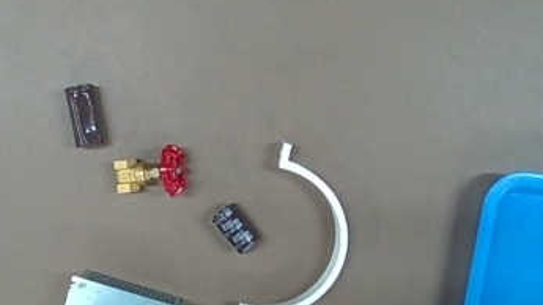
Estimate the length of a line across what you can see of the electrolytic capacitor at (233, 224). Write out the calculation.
True span ≈ 5.5 cm
Edges: (218, 207), (253, 247)
Span in pixels = √((253 − 218)² + (247 − 207)²) = 53 px
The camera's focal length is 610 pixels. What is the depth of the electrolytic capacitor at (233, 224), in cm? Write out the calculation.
Depth = focal length × true span / span in pixels = 610 × 5.5 / 53 = 63.3 cm
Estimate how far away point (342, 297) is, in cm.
65.4
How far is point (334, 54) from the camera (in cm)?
62.1
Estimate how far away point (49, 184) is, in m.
0.650
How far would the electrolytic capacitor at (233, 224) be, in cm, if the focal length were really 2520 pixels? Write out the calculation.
Depth = focal length × true span / span in pixels = 2520 × 5.5 / 53 = 261.5 cm
